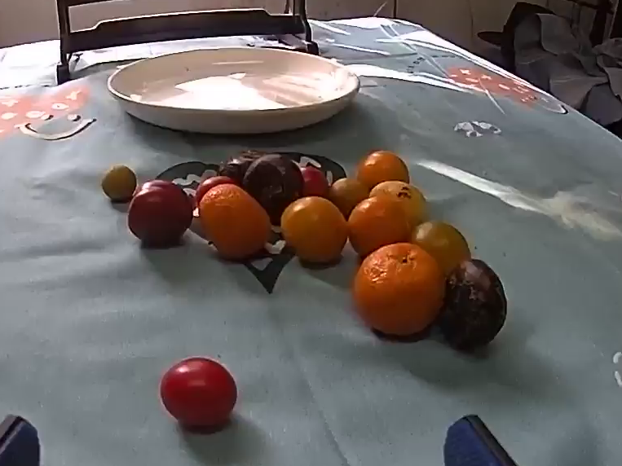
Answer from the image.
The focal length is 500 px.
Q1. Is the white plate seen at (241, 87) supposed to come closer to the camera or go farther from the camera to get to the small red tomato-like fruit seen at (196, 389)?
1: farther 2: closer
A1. 2

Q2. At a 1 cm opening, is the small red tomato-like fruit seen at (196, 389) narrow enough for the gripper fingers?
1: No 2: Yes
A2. 1

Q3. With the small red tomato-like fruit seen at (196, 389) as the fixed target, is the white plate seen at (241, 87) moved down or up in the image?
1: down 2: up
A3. 1

